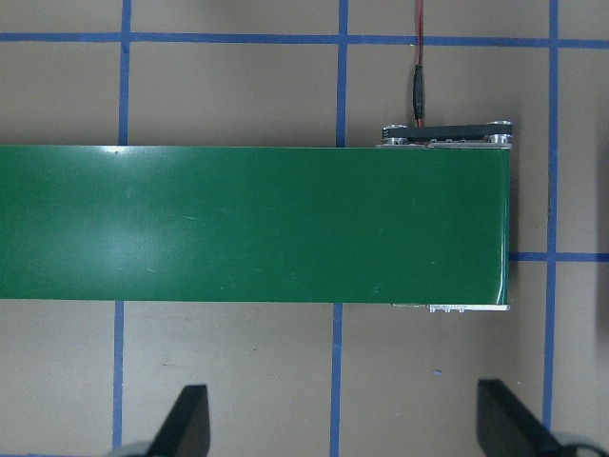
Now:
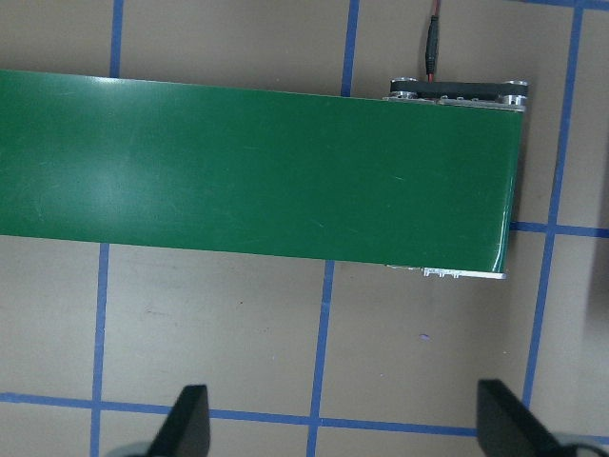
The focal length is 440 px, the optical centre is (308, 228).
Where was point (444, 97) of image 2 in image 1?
[434, 141]
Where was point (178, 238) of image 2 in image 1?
[190, 291]
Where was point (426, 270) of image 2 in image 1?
[432, 307]
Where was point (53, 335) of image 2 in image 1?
[73, 394]
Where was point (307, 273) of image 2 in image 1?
[317, 316]
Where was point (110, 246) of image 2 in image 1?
[125, 303]
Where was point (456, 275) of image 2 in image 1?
[461, 310]
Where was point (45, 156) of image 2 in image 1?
[61, 222]
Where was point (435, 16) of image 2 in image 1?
[419, 65]
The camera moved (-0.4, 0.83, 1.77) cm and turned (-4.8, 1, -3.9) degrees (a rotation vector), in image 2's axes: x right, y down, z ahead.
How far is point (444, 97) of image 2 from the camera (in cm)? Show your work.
Match in image 1: (434, 141)
Lens distortion: small
Without the rotation = (434, 141) rotated by (4.8, -1, 3.9) degrees = (435, 111)
Disparity in y = 111 - 97 = 14 px
Pixels from centre = 111 - 228 = -117 px
Depth = (focal length × move down - pixels from centre × move ahead) / disparity = (440 × 0.83 - (-117) × 1.77) / 14 = (365.2 - (-207.09)) / 14 = 572.29 / 14 = 40.9 cm
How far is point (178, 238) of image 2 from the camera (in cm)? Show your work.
Match in image 1: (190, 291)
Lens distortion: small
Without the rotation = (190, 291) rotated by (4.8, -1, 3.9) degrees = (180, 246)
Disparity in y = 246 - 238 = 8 px, too small to triangulate
Estimated depth ≈ 40.3 cm
